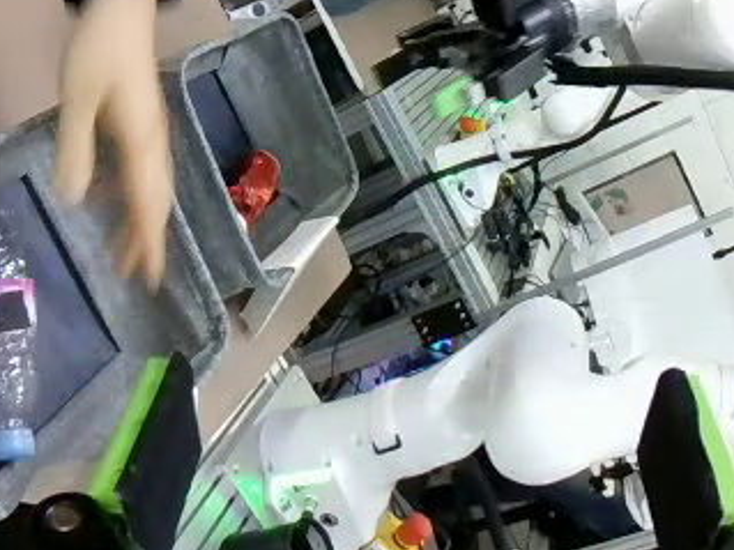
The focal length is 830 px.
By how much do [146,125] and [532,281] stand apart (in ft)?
5.891

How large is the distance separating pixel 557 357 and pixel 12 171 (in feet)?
1.769

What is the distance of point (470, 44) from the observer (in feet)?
2.290

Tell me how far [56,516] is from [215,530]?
32.88 inches

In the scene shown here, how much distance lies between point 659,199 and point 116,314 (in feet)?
6.081

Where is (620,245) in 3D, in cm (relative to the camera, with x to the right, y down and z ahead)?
(63.4, -6.7, 202.9)

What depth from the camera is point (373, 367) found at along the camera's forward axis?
2.162 m

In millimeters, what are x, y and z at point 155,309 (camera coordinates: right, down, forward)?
(-168, 29, 651)

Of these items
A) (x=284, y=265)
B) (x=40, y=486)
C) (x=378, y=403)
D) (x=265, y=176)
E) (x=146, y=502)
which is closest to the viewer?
(x=146, y=502)

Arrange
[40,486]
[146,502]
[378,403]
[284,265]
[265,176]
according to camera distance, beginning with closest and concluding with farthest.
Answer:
1. [146,502]
2. [40,486]
3. [284,265]
4. [265,176]
5. [378,403]

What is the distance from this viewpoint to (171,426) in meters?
0.133

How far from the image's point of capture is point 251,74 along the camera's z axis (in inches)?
36.22

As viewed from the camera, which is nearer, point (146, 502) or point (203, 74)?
point (146, 502)

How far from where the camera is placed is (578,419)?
0.798 m

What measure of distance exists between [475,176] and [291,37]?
1.180 metres

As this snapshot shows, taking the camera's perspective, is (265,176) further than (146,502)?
Yes

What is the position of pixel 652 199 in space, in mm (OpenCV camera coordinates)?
(782, -197, 2193)

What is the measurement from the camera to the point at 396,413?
932 millimetres

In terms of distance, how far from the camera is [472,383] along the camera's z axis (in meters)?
0.888

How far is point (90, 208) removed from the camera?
2.062 ft

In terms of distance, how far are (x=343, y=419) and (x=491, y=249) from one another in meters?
1.253

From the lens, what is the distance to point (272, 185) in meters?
0.869

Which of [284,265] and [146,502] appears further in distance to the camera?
[284,265]
